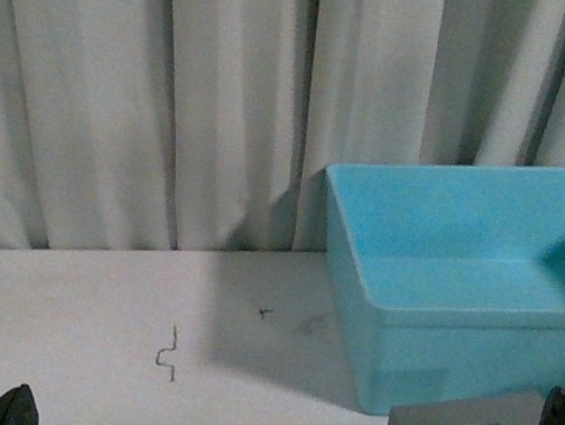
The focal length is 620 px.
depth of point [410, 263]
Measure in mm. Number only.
648
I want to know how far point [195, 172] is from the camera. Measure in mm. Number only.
597
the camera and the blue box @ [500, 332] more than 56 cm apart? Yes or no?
No.
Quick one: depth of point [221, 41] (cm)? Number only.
53.0
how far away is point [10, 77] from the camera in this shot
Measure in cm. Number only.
54.1
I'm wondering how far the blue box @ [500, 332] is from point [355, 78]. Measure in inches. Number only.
9.9
